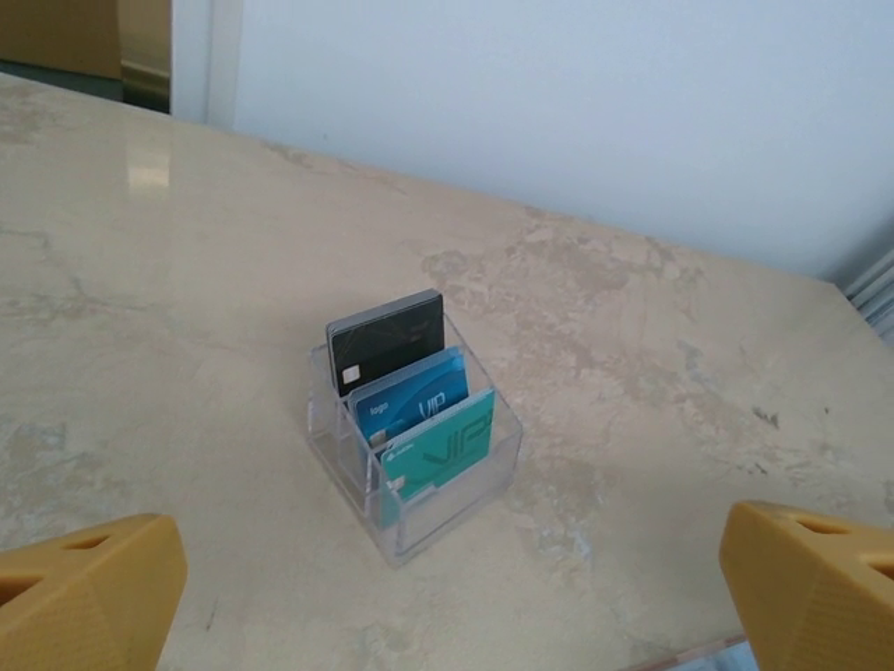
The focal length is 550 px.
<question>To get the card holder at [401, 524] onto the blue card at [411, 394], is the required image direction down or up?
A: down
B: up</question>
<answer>B: up</answer>
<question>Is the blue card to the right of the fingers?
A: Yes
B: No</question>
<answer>B: No</answer>
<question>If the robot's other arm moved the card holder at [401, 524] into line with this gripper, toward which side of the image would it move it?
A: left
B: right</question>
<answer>B: right</answer>
